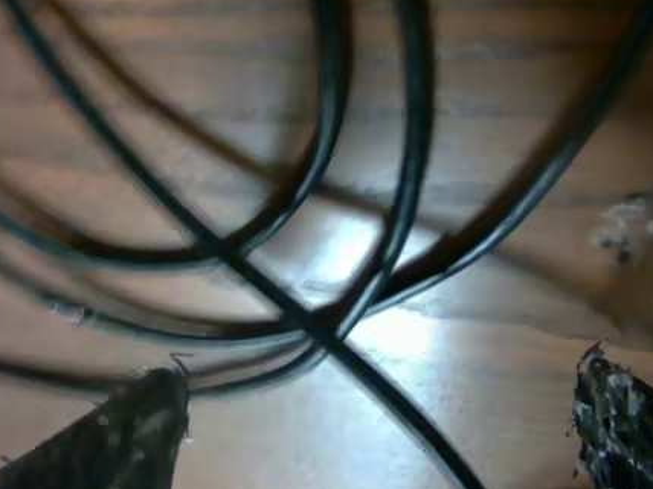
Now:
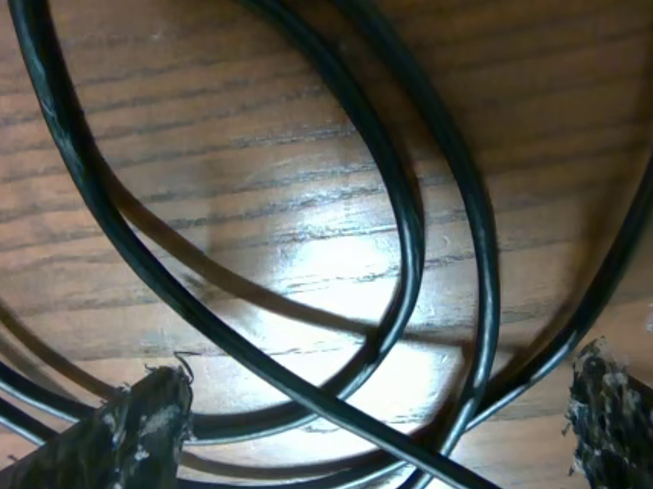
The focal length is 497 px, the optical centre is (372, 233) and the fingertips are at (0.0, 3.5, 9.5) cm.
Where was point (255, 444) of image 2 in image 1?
[159, 284]
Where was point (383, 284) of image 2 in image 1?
[302, 127]
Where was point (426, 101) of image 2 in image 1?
out of view
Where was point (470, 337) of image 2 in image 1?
[390, 207]
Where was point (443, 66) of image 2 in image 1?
out of view
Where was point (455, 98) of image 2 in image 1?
out of view
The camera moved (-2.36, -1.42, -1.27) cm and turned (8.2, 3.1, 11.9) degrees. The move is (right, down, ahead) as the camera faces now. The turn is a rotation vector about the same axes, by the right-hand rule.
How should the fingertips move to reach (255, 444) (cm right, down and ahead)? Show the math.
Same point in image 1: (159, 284)
Lens distortion: small
Without the rotation = (159, 284) rotated by (-8.2, -3.1, -11.9) degrees = (143, 408)
Disparity in x = 143 − 255 = -112 px
Pixels from centre = 143 − 372 = -229 px
Depth = (focal length × move right − pixels from centre × move ahead) ÷ disparity = (497 × (-2.36) − (-229) × (-1.27)) ÷ (-112) = (-1172.92 − 290.83) ÷ (-112) = -1463.75 ÷ (-112) = 13.1 cm
Right of the camera = (x − centre x) × depth ÷ focal length = (255 − 372) × 13.1 ÷ 497 = -3.1 cm
Down from the camera = (y − centre y) × depth ÷ focal length = (444 − 233) × 13.1 ÷ 497 = 5.6 cm
Offset = (right, down, depth) − fingertips = (-3.1, 5.6, 13.1) − (0.0, 3.5, 9.5) = (-3.1, 2.1, 3.6) cm
Between the fingers? no
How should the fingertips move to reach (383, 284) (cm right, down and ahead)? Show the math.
Same point in image 1: (302, 127)
Lens distortion: small
Without the rotation = (302, 127) rotated by (-8.2, -3.1, -11.9) degrees = (263, 218)
Disparity in x = 263 − 383 = -120 px
Pixels from centre = 263 − 372 = -109 px
Depth = (focal length × move right − pixels from centre × move ahead) ÷ disparity = (497 × (-2.36) − (-109) × (-1.27)) ÷ (-120) = (-1172.92 − 138.43) ÷ (-120) = -1311.35 ÷ (-120) = 10.9 cm
Right of the camera = (x − centre x) × depth ÷ focal length = (383 − 372) × 10.9 ÷ 497 = 0.2 cm
Down from the camera = (y − centre y) × depth ÷ focal length = (284 − 233) × 10.9 ÷ 497 = 1.1 cm
Offset = (right, down, depth) − fingertips = (0.2, 1.1, 10.9) − (0.0, 3.5, 9.5) = (0.2, -2.4, 1.4) cm
Between the fingers? no
